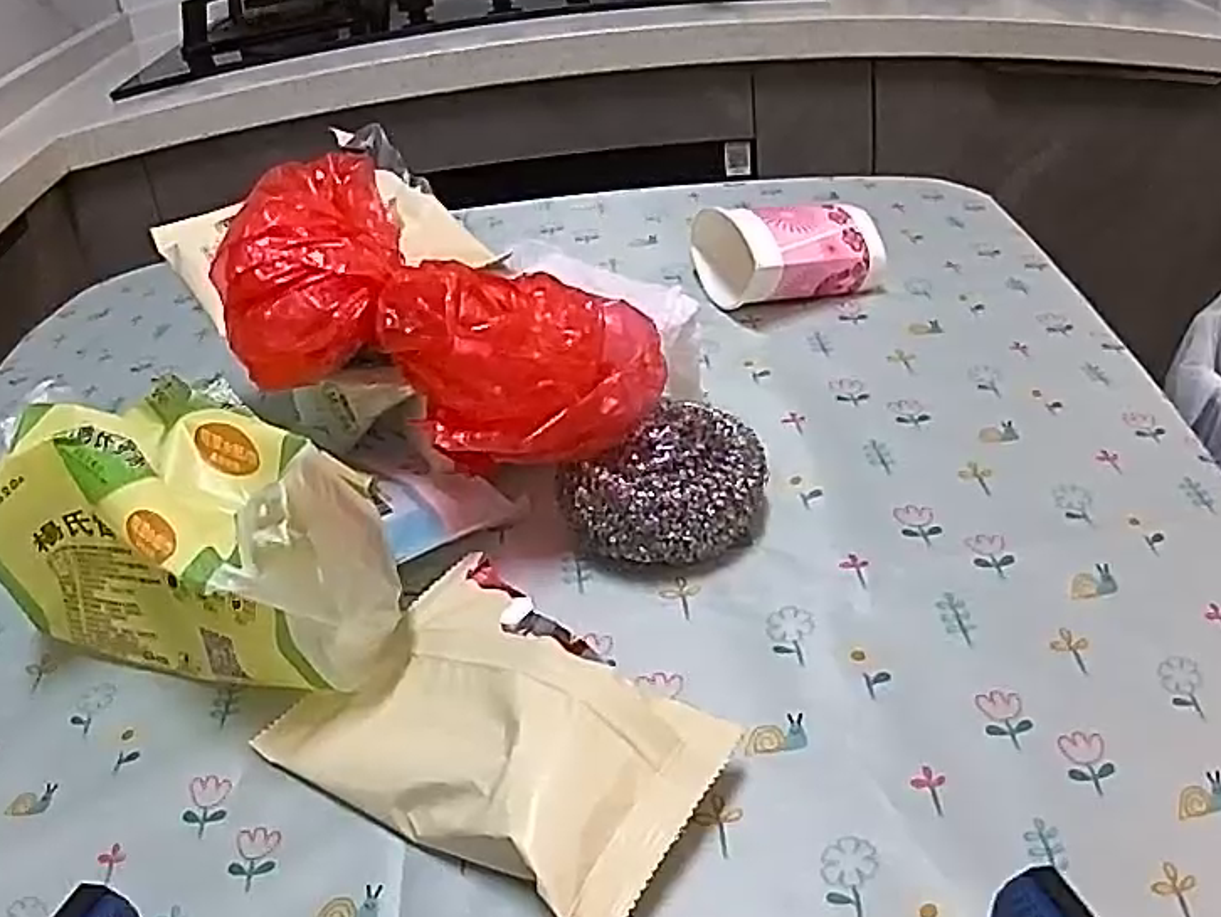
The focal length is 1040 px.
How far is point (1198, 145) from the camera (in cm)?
88.7
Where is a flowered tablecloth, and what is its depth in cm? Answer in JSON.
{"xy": [977, 532], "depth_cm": 36.6}
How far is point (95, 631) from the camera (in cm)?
37.0
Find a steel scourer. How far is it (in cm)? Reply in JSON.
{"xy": [666, 485], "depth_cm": 35.6}
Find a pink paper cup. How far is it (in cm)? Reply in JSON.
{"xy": [792, 254], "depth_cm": 48.1}
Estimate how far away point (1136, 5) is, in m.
0.91
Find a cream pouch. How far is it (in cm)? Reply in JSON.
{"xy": [507, 776], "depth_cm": 26.7}
